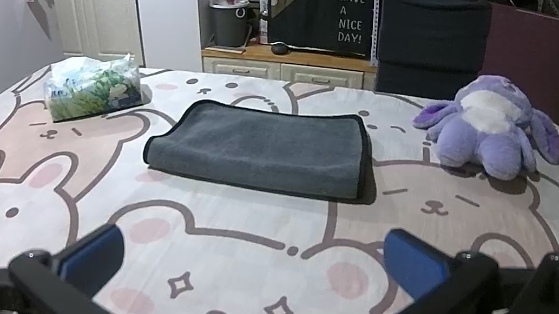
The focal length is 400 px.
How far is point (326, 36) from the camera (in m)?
2.296
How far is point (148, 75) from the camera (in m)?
0.858
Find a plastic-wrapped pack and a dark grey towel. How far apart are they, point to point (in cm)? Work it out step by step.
Plastic-wrapped pack: pixel (81, 86), depth ≈ 67.1 cm
Dark grey towel: pixel (295, 154), depth ≈ 55.7 cm
Gap in the image plane ≈ 38.4 cm
Depth gap = 67.1 − 55.7 = 11.4 cm
Distance = √(gap in the image plane² + depth gap²) = √(38.4² + 11.4²) = 40.1 cm
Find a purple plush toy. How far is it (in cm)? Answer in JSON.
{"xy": [490, 118], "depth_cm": 52.7}
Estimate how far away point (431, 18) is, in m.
1.202
